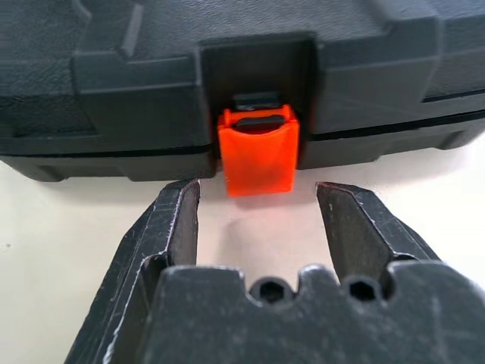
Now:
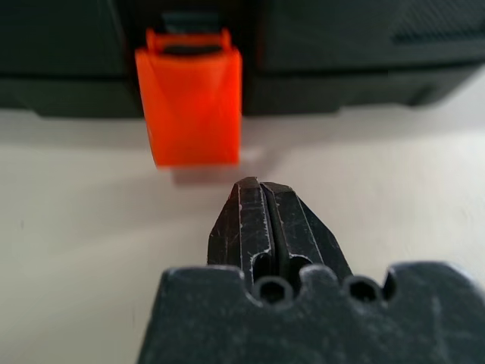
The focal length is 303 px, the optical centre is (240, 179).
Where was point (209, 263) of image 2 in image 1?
on the gripper
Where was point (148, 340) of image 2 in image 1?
on the gripper
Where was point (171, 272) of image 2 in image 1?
on the gripper
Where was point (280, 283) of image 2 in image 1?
on the gripper
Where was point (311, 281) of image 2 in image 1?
on the gripper
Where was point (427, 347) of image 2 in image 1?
on the gripper
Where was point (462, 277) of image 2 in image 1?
on the gripper
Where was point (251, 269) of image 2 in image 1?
on the gripper
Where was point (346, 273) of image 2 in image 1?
on the gripper
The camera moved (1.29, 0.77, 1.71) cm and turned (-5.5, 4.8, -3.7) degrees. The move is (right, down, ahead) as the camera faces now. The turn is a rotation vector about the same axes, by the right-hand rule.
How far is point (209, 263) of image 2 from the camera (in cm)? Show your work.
Match in image 1: it moves with the camera, so can't triangulate
Estimated depth ≈ 6.5 cm
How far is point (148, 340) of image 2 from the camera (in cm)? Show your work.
Match in image 1: it moves with the camera, so can't triangulate
Estimated depth ≈ 5.0 cm
